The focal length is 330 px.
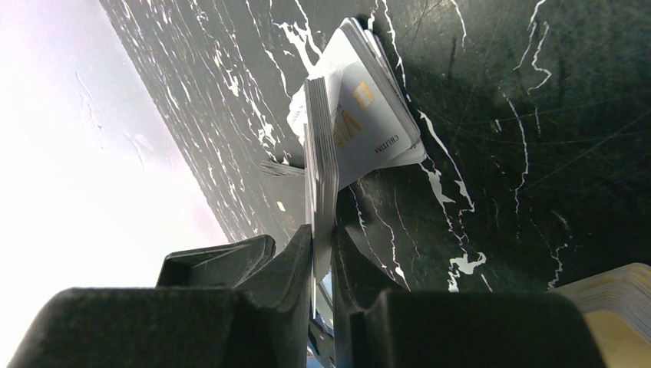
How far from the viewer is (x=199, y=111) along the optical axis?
0.432 meters

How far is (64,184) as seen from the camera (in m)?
0.688

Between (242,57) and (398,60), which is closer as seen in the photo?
(398,60)

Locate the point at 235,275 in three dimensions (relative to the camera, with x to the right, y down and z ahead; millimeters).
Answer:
(-54, 52, 197)

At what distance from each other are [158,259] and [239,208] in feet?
1.334

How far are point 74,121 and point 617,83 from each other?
861 millimetres

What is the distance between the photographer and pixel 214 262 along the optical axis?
20.0cm

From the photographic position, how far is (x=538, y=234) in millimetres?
110

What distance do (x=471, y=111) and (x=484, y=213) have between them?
4.0 cm

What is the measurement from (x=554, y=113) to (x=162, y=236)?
0.849 m

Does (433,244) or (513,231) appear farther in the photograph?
(433,244)

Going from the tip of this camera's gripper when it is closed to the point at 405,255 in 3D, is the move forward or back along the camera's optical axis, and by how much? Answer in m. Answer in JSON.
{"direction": "forward", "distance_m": 0.037}

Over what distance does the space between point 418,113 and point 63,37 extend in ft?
2.724

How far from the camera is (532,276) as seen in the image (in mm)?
121

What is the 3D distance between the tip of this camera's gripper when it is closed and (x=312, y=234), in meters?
0.017

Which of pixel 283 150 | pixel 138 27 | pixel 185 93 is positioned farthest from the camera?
pixel 138 27

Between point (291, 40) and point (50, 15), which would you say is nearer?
point (291, 40)

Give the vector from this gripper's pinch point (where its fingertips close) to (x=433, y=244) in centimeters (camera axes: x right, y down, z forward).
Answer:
(5.4, 0.8, 1.1)

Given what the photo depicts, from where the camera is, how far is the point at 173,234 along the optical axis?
805mm

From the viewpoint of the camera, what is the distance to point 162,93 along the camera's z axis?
604mm

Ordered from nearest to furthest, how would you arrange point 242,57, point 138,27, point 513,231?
point 513,231 → point 242,57 → point 138,27

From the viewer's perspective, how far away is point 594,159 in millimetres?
86

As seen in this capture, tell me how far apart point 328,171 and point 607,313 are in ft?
0.314

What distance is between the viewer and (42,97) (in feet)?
2.163

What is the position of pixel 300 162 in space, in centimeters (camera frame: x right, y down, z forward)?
(-1.9, -1.8, 24.2)

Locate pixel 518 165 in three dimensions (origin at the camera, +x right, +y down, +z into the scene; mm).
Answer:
(61, -7, 104)

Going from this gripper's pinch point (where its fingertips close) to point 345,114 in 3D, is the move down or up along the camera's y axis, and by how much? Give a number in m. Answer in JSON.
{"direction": "up", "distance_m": 0.051}
